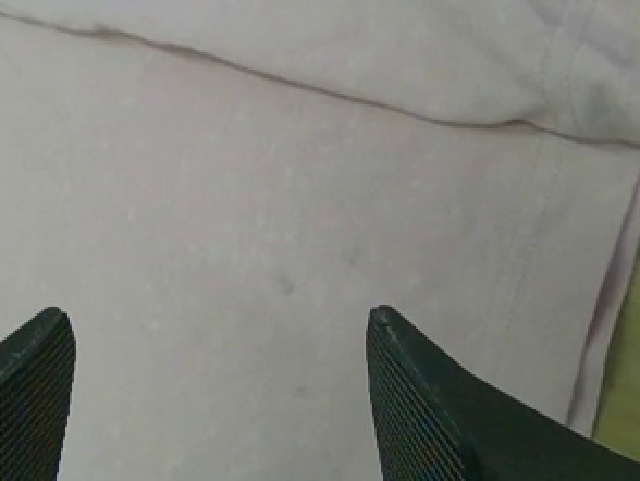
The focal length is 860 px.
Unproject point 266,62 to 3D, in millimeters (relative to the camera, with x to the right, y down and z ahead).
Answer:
(-17, -55, 263)

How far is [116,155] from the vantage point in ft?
0.93

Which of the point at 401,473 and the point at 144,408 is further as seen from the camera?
the point at 144,408

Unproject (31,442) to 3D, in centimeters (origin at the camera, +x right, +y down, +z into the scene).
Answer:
(-4.1, 2.8, 11.8)

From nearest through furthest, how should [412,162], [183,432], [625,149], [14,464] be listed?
[14,464] < [625,149] < [412,162] < [183,432]

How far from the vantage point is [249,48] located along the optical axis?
0.27 metres

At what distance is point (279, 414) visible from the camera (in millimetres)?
254

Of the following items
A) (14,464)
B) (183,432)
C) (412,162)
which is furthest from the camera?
(183,432)

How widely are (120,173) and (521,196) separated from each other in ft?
0.43

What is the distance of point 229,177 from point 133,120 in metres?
0.04

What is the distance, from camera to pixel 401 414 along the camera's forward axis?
0.12 metres

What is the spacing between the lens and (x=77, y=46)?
0.964ft

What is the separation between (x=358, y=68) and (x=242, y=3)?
0.05 meters

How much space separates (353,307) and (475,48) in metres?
0.08

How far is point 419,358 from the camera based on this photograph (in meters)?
0.12

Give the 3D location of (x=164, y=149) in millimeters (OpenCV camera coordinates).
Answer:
(-51, -30, 276)

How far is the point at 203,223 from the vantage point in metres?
0.27

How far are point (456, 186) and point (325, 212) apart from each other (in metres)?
0.04

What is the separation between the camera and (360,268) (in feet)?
0.81

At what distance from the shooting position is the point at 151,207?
0.908ft

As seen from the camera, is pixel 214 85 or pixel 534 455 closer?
pixel 534 455

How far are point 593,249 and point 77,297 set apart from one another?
16.5cm

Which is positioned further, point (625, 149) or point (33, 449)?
point (625, 149)
